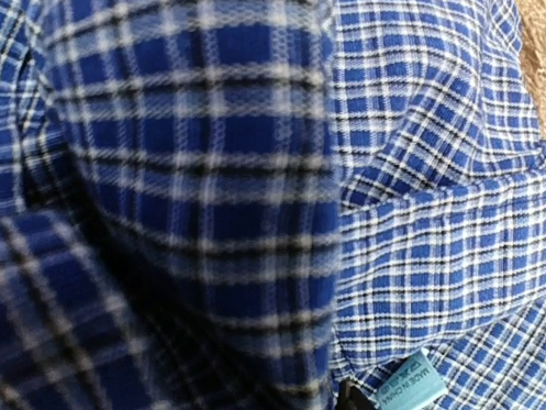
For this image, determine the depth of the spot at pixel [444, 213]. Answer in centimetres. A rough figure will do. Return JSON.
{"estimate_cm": 8}

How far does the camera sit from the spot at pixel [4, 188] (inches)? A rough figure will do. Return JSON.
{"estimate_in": 2}

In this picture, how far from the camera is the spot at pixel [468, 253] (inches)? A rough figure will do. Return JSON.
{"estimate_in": 3}

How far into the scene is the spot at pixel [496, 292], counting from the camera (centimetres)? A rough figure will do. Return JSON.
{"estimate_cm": 8}

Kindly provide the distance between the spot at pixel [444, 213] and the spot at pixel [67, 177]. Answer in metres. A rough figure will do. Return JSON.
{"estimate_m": 0.08}

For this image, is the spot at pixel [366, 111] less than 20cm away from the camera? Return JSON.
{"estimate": true}

